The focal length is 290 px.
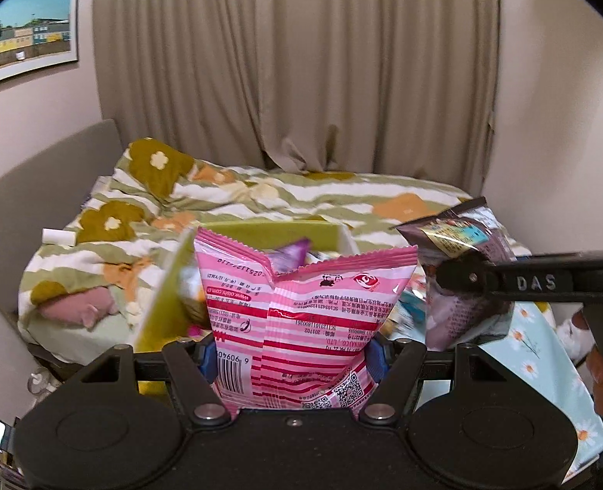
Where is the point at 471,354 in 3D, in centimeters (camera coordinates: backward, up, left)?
(-8.1, -3.7, -5.9)

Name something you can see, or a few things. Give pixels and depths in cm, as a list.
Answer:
- green box (164, 299): 32.8 cm
- pink bag (299, 323): 11.5 cm

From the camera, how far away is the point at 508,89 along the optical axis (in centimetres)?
101.5

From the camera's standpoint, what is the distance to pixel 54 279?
59.8 centimetres

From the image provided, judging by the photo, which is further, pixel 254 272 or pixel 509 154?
pixel 509 154

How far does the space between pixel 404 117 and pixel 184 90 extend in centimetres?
114.8

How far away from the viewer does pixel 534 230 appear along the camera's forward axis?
96.0 centimetres

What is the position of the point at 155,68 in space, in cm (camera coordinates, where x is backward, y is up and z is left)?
(-116.0, 94.2, 75.6)

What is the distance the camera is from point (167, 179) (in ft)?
3.59

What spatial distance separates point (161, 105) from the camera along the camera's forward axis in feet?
4.25

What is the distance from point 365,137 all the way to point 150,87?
1174 mm

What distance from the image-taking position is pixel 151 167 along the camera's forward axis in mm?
1071

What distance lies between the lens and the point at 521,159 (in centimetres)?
102.4

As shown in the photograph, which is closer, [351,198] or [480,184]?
[351,198]

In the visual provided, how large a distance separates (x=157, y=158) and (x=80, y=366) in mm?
877

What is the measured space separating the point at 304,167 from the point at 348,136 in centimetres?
27.4

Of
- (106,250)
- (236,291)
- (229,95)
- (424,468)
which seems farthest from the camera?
(229,95)

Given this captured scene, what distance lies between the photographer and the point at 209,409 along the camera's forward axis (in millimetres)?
58
